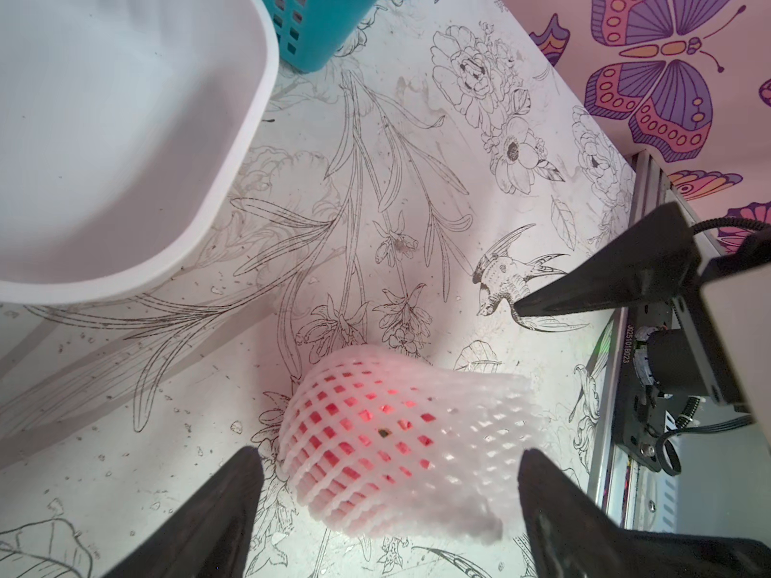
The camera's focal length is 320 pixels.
What distance is the teal perforated plastic basket at x=313, y=25 from the camera at in cm? Digits only.
=> 18.2
Looking at this frame, how far are the fingertips from the white tray at x=107, y=99 in cm? Digits only.
=> 22.1
Is it a move to the right to line the TCP up with the teal perforated plastic basket at x=313, y=25? Reply YES or NO.
=> NO
tell me up or down in the wrist image to point at the teal perforated plastic basket at x=313, y=25
=> up
